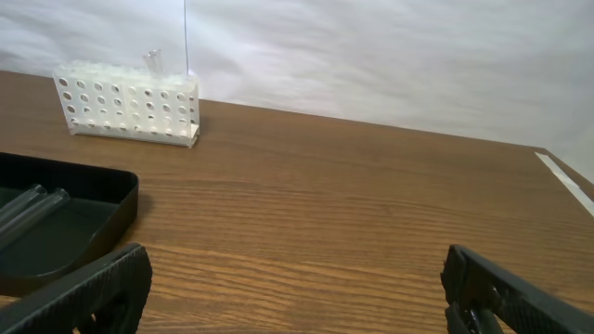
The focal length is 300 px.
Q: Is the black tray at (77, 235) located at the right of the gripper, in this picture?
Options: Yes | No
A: No
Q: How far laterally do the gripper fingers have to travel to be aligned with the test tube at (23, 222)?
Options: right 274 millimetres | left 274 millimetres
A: left 274 millimetres
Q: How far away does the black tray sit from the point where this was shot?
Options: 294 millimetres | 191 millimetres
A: 294 millimetres
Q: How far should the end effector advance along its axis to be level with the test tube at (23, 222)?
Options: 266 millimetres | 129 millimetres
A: 129 millimetres
